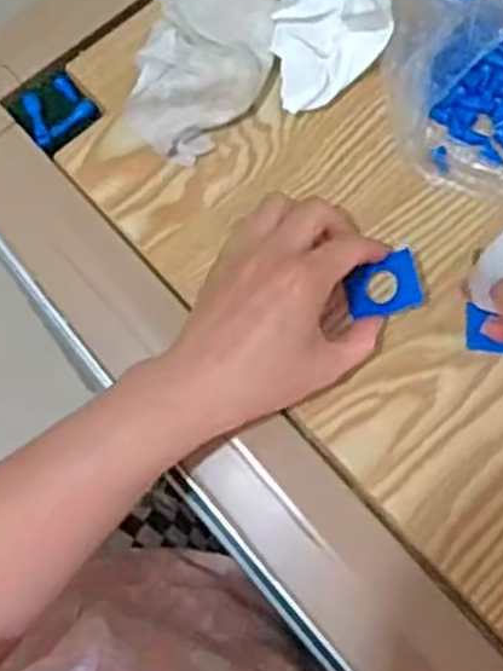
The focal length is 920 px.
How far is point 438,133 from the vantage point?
1.749ft

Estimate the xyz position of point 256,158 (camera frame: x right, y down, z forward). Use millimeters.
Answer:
(3, -104, 530)

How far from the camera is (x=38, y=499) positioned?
1.384 ft

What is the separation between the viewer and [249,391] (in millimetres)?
448

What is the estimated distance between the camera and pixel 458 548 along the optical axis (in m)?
0.48

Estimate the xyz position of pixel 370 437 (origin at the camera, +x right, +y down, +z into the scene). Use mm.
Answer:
(62, 52, 490)

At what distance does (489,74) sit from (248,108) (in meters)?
0.14

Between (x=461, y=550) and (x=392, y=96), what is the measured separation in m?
0.25

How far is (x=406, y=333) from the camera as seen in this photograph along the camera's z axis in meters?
0.50

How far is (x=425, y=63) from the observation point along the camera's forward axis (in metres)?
0.51

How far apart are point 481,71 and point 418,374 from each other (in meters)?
0.19

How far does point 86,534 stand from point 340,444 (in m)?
0.14

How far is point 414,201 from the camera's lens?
52.6 cm

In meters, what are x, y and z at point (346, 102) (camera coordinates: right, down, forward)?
(0.057, -0.140, 0.540)

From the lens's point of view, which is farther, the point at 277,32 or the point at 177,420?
the point at 277,32

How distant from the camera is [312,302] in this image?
0.44m

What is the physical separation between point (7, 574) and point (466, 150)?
0.34 meters

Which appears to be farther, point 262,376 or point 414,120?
point 414,120

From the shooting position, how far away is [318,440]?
49.2 centimetres

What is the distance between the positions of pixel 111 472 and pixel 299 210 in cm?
15.9
